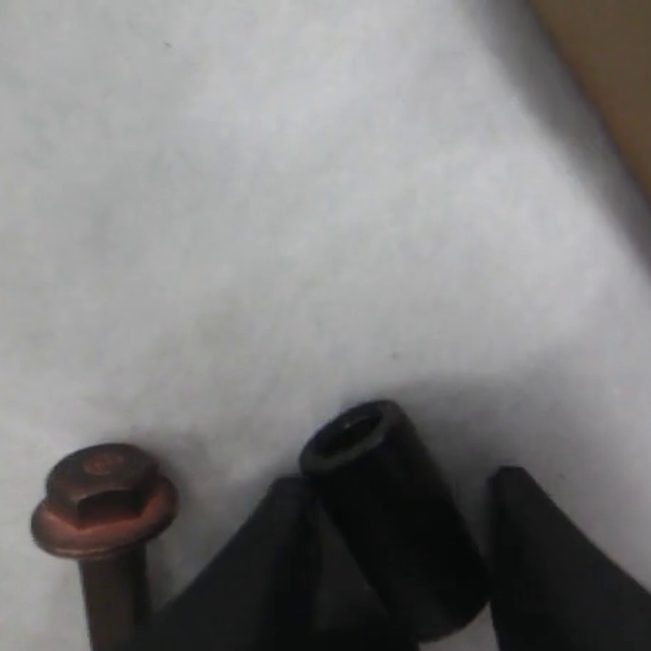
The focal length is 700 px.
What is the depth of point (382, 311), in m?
0.12
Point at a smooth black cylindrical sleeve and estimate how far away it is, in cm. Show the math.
Location: (379, 485)
Endpoints: (338, 416), (462, 625)
Size in the image = sqrt((462 - 338)**2 + (625 - 416)**2) = 243 px
Real size ~ 3.7 cm
Distance from the camera = focal length * real size / size in the image = 700 * 3.7 / 243 = 10.7 cm
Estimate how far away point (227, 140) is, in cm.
10.7
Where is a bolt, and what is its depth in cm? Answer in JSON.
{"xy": [110, 502], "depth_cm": 10.6}
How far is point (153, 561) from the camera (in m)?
0.12
